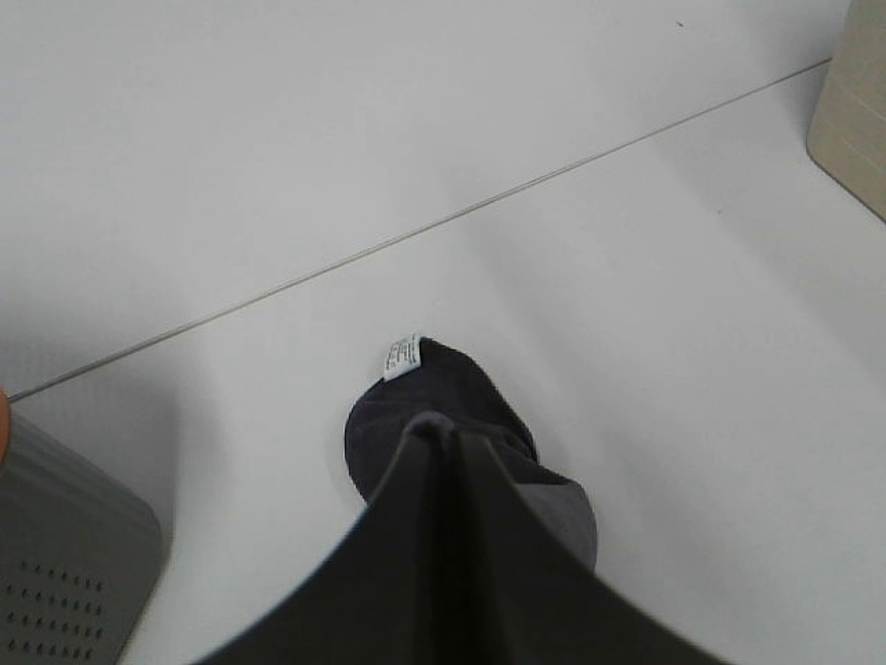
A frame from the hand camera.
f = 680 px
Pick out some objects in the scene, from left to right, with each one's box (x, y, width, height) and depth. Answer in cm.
- gray plastic basket: [0, 393, 162, 272]; 33.4 cm
- beige box: [807, 0, 79, 219]; 44.8 cm

